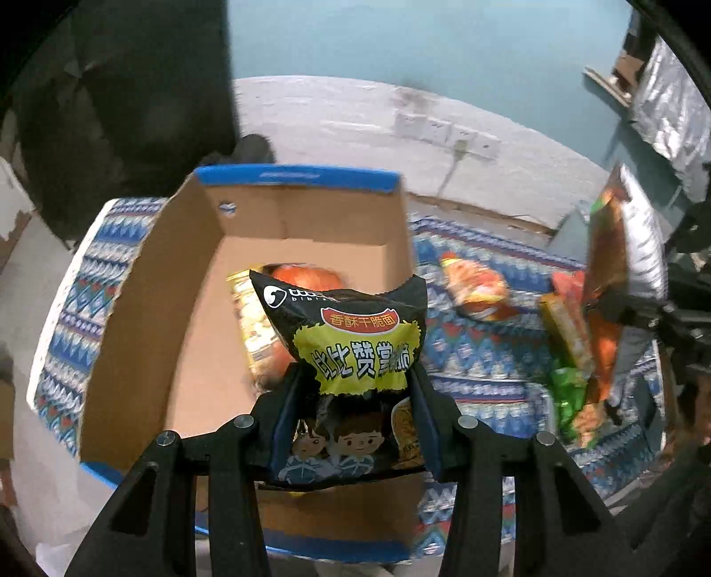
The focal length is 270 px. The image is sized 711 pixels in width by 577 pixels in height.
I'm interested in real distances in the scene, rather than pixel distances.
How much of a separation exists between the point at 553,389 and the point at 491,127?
0.764 metres

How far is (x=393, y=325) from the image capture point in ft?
0.344

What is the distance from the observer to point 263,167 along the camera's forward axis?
0.241 meters

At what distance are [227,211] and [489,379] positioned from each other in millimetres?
360

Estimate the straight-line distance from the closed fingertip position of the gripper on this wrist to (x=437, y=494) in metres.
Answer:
0.171

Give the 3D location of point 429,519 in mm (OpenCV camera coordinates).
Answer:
(68, 197, 177)

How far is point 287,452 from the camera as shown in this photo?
0.076m

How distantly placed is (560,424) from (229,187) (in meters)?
0.481

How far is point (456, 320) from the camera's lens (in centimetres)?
28.5

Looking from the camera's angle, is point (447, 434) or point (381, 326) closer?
point (447, 434)

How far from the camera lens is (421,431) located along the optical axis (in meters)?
0.085

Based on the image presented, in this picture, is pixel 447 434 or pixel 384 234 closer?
pixel 447 434

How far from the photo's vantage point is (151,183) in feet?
1.438

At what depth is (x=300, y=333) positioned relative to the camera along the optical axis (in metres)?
0.096

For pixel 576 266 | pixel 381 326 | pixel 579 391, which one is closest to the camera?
pixel 381 326

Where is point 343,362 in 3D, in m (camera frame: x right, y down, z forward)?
(-0.003, 0.021, 0.091)

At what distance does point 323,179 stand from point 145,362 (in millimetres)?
243

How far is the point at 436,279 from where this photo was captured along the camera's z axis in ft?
0.991

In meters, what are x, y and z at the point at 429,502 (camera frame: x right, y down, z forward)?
(0.068, 0.181, 0.186)

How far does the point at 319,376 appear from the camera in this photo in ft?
0.307

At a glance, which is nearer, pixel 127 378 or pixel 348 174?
pixel 127 378

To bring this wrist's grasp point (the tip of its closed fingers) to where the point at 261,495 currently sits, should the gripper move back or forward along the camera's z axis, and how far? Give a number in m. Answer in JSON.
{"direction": "forward", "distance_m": 0.051}

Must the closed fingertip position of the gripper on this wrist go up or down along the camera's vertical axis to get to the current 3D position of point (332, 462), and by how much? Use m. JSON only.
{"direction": "down", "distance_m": 0.028}

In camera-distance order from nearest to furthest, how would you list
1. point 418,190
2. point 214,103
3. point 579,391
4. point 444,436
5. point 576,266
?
point 444,436, point 579,391, point 576,266, point 214,103, point 418,190

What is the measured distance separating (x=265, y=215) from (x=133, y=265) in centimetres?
16.6

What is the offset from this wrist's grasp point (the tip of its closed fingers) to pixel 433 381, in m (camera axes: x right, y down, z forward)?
(0.076, 0.044, 0.113)

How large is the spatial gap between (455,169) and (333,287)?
0.806m
